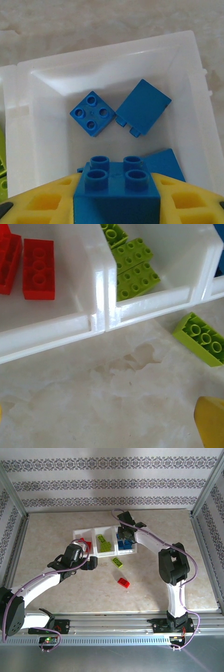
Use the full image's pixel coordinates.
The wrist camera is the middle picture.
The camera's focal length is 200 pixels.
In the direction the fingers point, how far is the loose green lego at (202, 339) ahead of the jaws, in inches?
5.2 inches
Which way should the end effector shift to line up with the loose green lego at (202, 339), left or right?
right
